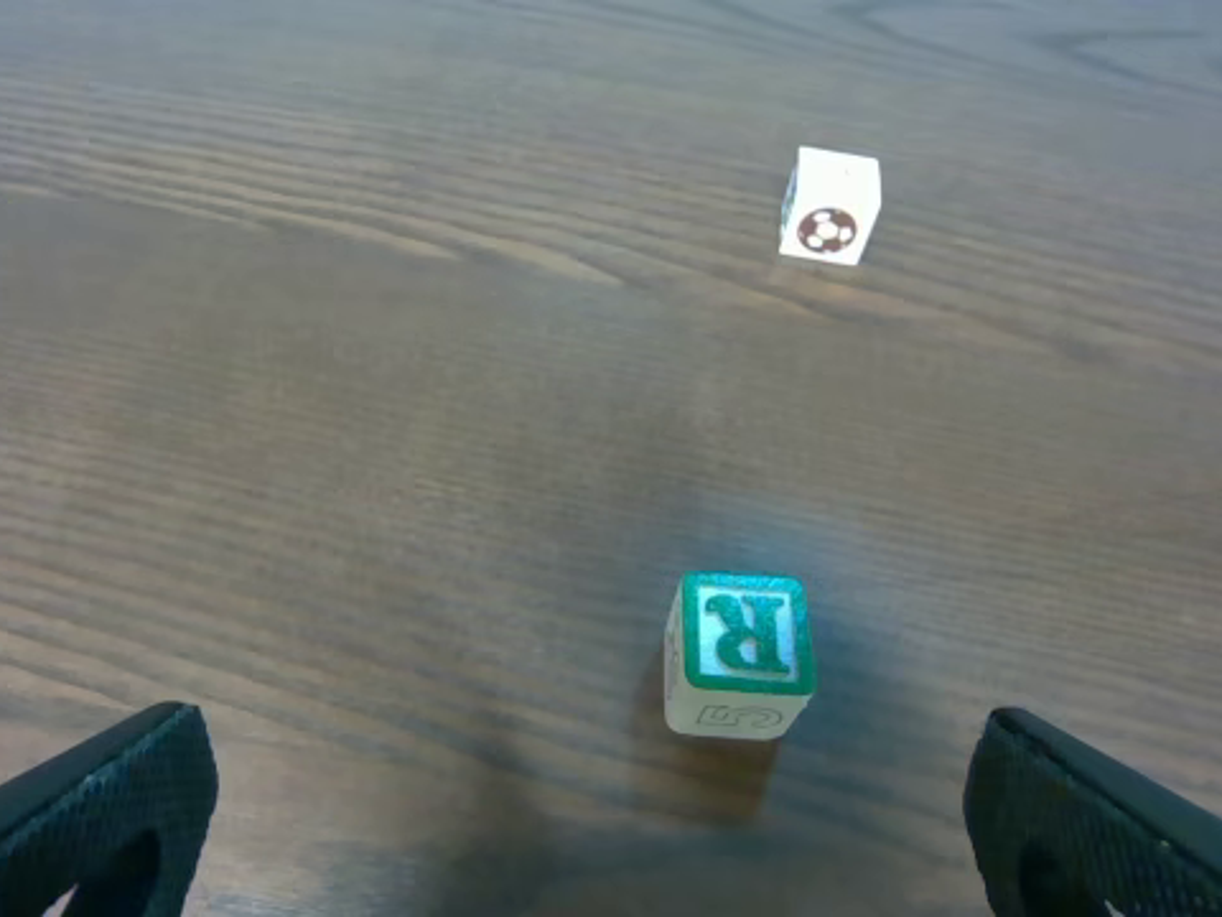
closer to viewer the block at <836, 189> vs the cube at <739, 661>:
cube
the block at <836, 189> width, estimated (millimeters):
34
